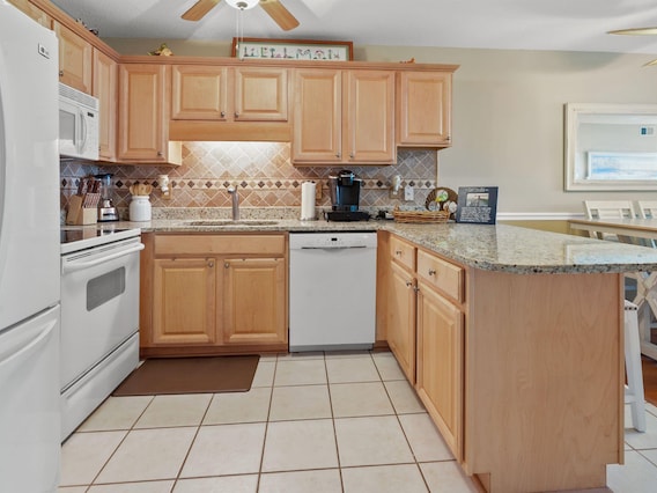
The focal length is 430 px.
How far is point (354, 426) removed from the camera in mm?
2005

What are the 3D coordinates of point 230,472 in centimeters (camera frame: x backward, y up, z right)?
(-166, -87, -37)

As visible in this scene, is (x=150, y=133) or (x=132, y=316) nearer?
(x=132, y=316)

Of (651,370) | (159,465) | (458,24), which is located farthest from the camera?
(458,24)

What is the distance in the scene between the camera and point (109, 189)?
3422 millimetres

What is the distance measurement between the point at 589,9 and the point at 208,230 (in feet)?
9.97

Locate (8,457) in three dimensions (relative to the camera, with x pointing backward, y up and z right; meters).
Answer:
(-1.17, -0.56, -0.86)

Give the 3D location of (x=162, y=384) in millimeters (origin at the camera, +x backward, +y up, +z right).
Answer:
(-2473, -785, -943)

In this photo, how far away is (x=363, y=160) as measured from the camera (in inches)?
129

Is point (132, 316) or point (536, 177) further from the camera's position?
point (536, 177)

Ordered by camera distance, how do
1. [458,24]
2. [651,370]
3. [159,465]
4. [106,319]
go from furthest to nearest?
[458,24] → [651,370] → [106,319] → [159,465]

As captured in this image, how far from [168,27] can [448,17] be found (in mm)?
2082

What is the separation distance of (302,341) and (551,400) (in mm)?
1732

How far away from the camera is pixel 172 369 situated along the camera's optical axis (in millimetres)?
2697

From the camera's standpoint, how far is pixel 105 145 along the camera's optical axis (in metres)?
2.98

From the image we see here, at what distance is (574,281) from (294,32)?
2.83m

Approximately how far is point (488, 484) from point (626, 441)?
2.64ft

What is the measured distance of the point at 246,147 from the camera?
349 cm

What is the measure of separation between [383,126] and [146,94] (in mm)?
1739

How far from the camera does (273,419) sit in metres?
2.07

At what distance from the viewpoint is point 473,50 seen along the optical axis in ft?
12.1

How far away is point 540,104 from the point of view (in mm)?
3774

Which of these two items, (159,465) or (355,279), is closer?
(159,465)
